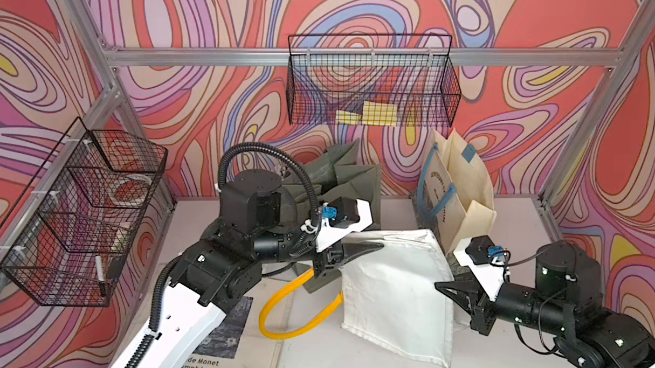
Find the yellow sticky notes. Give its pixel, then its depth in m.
(371, 110), 0.927 m
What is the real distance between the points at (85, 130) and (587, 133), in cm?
121.1
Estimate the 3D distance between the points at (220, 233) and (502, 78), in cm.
84.3
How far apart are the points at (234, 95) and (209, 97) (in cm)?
6.5
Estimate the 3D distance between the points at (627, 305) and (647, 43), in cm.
59.0
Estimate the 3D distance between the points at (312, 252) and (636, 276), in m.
0.80
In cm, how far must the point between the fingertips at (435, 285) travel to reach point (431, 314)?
6.2
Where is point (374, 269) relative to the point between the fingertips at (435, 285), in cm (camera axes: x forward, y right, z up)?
5.6, -9.5, 2.1
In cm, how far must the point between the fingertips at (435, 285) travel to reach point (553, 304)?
18.9
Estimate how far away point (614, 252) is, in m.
0.97
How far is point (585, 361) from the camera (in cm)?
46.3
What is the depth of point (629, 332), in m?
0.46
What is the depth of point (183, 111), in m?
1.04
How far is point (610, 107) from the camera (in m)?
0.98
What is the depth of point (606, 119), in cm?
100.0
